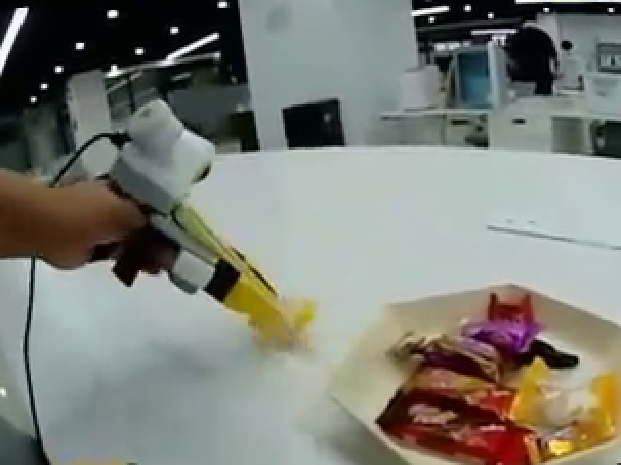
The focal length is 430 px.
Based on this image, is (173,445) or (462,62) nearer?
(173,445)

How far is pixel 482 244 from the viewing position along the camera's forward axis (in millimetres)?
525

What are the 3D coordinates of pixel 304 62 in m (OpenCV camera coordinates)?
(-0.075, -1.220, 2.943)

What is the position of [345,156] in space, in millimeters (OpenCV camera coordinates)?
(103, -235, 1323)

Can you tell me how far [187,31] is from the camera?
17.570ft

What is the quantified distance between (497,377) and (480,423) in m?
0.042

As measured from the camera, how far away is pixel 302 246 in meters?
0.633

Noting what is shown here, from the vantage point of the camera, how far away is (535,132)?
6.990 ft

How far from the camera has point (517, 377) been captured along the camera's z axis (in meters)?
0.253

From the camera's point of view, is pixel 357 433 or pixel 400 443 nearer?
pixel 400 443

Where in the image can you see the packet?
(292,324)

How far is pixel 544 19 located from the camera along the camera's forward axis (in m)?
4.874

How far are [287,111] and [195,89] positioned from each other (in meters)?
3.084

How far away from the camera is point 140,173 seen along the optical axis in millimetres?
320

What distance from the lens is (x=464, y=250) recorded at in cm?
51.5

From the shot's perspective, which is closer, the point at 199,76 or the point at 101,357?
the point at 101,357

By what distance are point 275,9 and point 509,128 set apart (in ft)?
6.364

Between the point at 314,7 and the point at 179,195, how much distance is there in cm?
288.2
